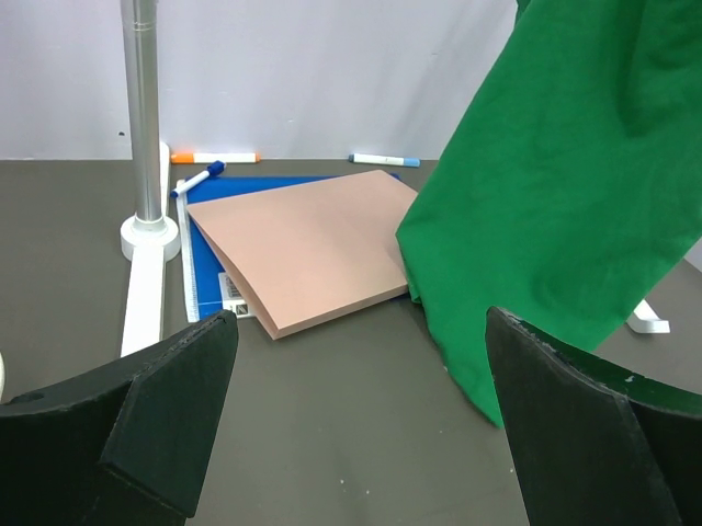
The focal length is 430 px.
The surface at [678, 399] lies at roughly 0.072 m from the camera.
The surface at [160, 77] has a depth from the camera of 0.528 m.
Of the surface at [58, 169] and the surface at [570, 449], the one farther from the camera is the surface at [58, 169].
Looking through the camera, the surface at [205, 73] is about 0.543 m away.
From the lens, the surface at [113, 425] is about 0.077 m away.
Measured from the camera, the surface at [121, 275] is 0.431 m away.
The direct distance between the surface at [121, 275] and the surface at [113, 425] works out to 0.404 m.
